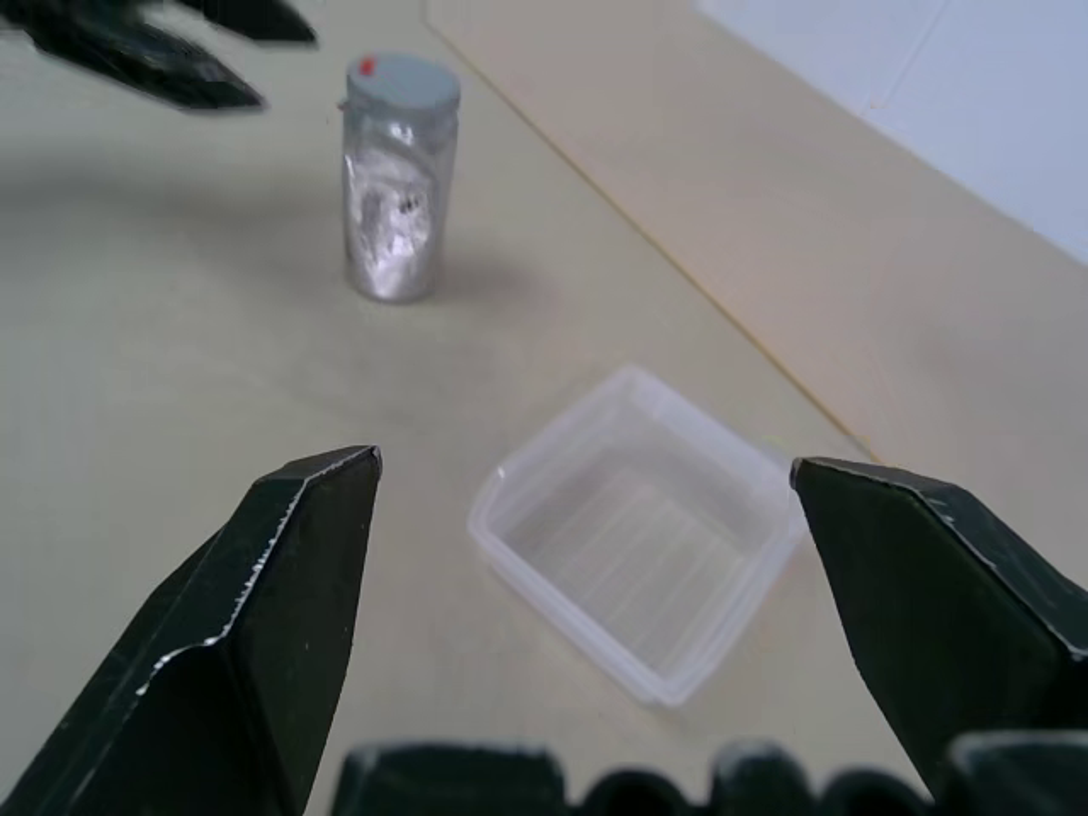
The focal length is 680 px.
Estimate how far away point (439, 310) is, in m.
0.360
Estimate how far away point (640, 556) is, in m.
0.286
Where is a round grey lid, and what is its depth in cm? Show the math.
Pixel: (405, 84)
Edge pixels: (349, 71), (458, 96)
Size in the image = sqrt((458 - 349)^2 + (96 - 71)^2) = 112 px
True size: about 4.6 cm
Distance = focal length * true size / size in the image = 680 * 4.6 / 112 = 27.9 cm
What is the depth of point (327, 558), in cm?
7.8
